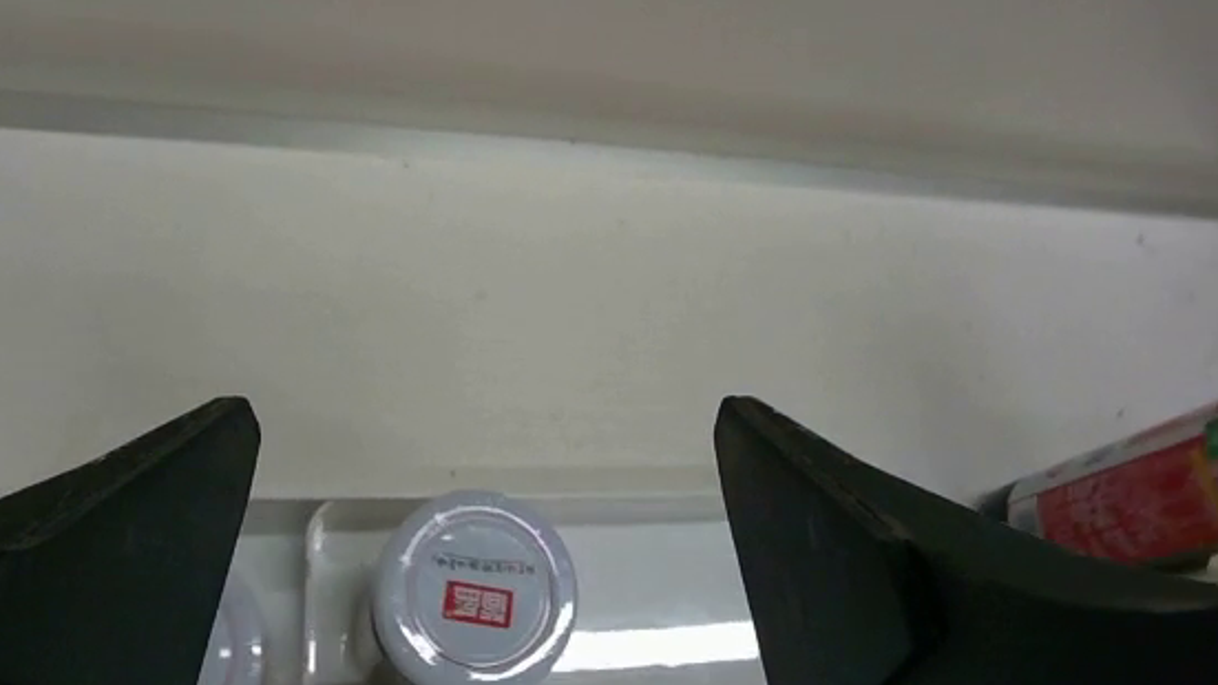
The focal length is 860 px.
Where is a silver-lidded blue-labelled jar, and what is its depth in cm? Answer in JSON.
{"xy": [474, 575], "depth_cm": 25.8}
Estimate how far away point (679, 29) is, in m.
0.423
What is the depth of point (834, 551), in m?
0.095
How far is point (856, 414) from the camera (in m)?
0.436
